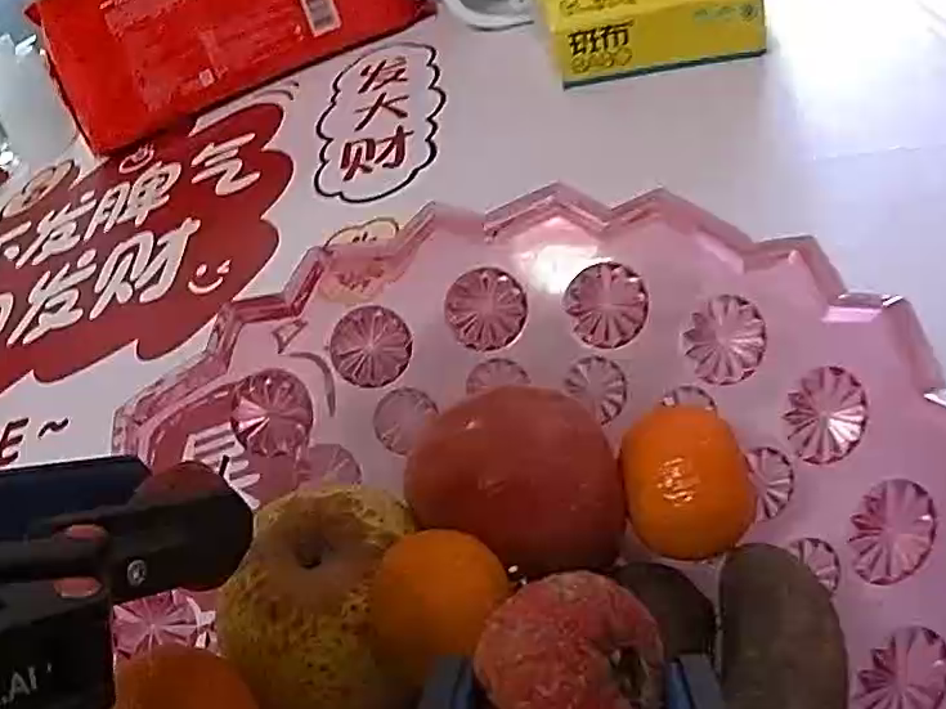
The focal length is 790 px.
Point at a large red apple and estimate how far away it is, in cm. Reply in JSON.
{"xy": [518, 474], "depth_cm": 20.9}
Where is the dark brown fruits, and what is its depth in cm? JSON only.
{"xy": [785, 641], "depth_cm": 18.0}
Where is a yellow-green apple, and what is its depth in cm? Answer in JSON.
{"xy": [308, 602], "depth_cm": 19.3}
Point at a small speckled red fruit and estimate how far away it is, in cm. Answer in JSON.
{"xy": [566, 682], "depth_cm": 11.0}
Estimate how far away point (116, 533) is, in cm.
13.0
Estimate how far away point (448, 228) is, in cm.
26.7
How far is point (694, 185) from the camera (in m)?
0.370
